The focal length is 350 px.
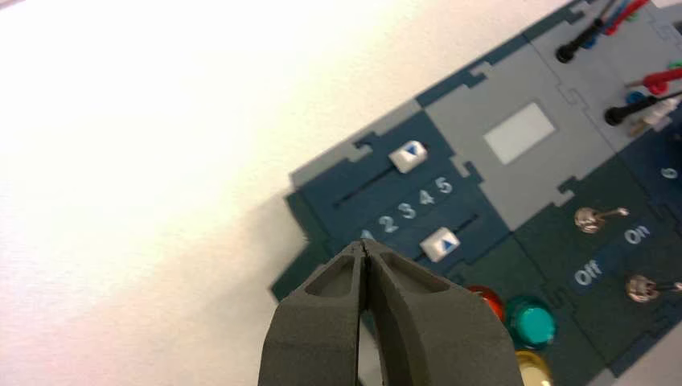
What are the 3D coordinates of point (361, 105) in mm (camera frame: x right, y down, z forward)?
(14, -61, 237)

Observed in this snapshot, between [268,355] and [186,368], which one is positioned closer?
[268,355]

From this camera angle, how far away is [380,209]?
0.716ft

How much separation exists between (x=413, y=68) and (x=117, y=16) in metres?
0.208

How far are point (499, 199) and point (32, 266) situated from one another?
29.0cm

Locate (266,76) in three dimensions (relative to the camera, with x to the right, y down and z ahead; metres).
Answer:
(-0.050, -0.081, 0.236)

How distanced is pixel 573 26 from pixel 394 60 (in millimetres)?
140

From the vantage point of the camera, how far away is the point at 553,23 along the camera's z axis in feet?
0.841

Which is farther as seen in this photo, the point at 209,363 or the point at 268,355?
the point at 209,363

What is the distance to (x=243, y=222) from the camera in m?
0.216

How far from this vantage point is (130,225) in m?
0.213

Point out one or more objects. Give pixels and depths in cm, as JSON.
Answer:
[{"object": "bottom slider", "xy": [440, 245], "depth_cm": 20.5}]

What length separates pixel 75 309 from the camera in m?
0.200

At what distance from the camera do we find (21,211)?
8.27 inches

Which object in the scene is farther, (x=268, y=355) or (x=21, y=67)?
(x=21, y=67)

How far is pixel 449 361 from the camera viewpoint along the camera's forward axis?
0.069 metres

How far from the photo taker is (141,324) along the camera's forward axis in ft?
0.658

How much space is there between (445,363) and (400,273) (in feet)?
0.114
